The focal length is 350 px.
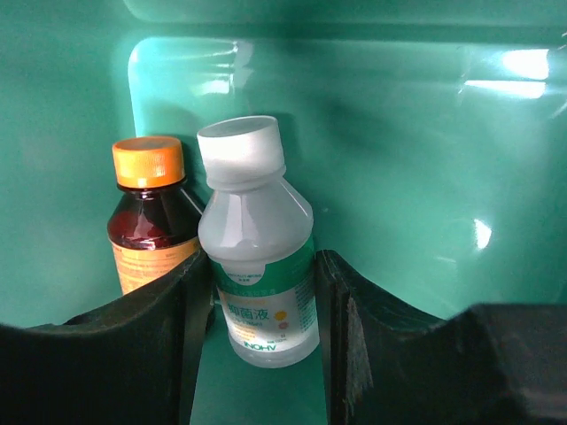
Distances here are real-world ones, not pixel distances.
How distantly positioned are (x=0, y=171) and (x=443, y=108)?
0.529ft

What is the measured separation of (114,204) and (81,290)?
4.3 centimetres

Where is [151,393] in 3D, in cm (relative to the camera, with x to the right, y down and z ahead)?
(-2.8, 3.7, 7.2)

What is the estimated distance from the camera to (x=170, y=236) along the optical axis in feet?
0.490

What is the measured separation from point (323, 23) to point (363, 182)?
0.065 meters

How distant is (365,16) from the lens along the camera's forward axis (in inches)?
4.93

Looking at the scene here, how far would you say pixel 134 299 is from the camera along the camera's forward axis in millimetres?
88

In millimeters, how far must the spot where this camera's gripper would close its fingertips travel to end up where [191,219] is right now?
37

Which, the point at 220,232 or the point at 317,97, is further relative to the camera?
the point at 317,97

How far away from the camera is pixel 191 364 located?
0.106 meters

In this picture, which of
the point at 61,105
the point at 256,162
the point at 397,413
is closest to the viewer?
the point at 397,413

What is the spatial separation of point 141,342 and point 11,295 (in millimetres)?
100

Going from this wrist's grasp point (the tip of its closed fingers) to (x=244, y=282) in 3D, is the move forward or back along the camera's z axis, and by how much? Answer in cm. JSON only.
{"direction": "back", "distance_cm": 2.4}

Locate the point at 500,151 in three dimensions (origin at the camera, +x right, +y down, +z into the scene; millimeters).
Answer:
(81, -24, 129)

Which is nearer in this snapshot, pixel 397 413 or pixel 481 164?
pixel 397 413

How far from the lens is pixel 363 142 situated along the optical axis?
0.144 metres

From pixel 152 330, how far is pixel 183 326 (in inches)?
0.90

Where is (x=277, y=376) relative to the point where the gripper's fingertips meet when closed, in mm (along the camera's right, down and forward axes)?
(5, 59, 15)

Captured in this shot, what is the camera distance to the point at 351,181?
153 millimetres

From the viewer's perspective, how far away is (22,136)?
12.5 centimetres

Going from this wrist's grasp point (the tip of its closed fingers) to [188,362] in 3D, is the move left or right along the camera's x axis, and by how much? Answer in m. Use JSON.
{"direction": "left", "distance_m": 0.020}

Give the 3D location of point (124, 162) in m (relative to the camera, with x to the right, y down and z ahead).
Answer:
(-0.065, -0.022, 0.141)

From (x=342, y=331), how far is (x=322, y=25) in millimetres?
111

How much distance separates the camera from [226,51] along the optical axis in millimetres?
148

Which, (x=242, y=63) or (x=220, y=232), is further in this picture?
(x=242, y=63)

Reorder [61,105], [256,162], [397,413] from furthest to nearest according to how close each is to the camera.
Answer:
1. [61,105]
2. [256,162]
3. [397,413]

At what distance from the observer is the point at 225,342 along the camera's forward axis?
182 millimetres
